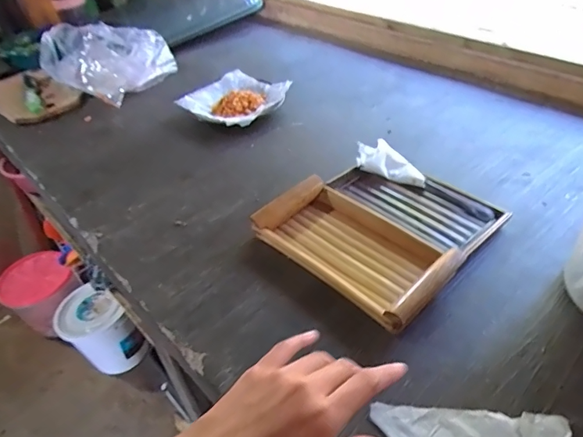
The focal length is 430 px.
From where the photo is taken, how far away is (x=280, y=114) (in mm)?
835

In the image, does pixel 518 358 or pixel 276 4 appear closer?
pixel 518 358

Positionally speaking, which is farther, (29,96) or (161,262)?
(29,96)

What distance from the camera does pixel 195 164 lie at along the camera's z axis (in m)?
0.758

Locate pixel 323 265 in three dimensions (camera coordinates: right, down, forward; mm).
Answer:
(41, 60, 556)

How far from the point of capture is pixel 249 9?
1.229 metres

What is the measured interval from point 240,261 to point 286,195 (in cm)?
11.2

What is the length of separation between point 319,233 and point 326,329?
0.512 feet

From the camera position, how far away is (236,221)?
638 millimetres

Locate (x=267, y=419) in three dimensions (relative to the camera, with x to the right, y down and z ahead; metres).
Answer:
(-0.013, 0.111, 0.240)

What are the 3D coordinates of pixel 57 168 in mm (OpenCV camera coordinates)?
(-426, -90, 810)

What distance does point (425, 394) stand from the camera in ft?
1.355

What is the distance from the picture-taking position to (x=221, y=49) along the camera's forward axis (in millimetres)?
1192

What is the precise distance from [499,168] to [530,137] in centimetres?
12.9

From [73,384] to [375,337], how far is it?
4.689 ft

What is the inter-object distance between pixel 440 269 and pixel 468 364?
0.102 metres

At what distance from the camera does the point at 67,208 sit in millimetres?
697

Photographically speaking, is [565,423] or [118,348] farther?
[118,348]

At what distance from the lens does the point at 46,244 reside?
209.1 cm

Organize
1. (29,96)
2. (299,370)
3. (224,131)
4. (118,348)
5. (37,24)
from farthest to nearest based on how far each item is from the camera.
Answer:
(118,348)
(37,24)
(29,96)
(224,131)
(299,370)

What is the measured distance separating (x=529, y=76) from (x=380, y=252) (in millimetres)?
541

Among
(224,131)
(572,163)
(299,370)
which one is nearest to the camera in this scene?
(299,370)

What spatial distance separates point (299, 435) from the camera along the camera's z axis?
234mm
